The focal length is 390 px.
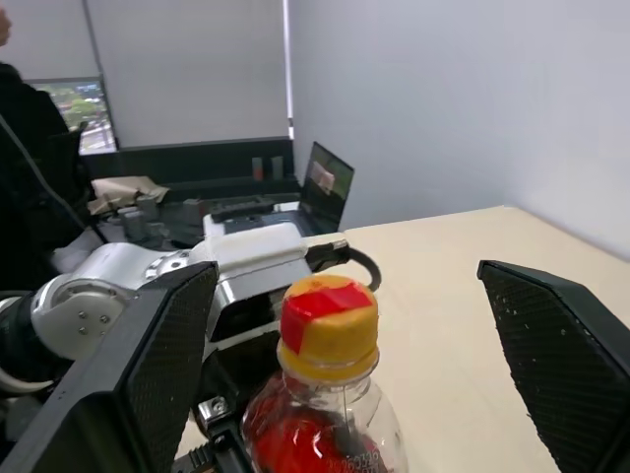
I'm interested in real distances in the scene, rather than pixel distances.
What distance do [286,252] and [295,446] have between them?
0.07 meters

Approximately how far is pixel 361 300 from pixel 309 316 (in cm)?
1.5

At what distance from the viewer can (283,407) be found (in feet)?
0.41

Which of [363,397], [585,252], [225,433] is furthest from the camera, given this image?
[585,252]

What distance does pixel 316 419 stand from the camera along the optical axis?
0.387 feet

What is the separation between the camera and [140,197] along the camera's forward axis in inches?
64.12

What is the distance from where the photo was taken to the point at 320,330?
0.10 metres

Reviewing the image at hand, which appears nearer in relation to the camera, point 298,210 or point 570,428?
point 570,428

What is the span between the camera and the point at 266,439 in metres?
0.13

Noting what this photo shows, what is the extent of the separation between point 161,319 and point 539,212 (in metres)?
0.83

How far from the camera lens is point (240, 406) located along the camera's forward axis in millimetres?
156

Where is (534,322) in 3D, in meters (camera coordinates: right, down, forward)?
(0.046, 0.017, 0.079)

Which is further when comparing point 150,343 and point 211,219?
point 211,219

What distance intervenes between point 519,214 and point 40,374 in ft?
2.64

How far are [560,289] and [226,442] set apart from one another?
133 mm

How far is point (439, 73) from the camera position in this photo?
2.964 ft

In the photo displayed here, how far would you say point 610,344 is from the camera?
0.06 meters

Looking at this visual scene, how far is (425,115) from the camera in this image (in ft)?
3.20

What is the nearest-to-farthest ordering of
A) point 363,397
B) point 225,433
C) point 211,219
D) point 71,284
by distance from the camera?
point 363,397, point 225,433, point 71,284, point 211,219

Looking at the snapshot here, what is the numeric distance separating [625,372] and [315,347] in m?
0.06

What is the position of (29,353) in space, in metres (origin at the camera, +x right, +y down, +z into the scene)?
(-0.170, 0.069, 0.232)

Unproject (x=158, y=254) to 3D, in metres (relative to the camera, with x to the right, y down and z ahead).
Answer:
(-0.099, 0.010, 0.253)

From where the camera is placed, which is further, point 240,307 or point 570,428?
point 240,307
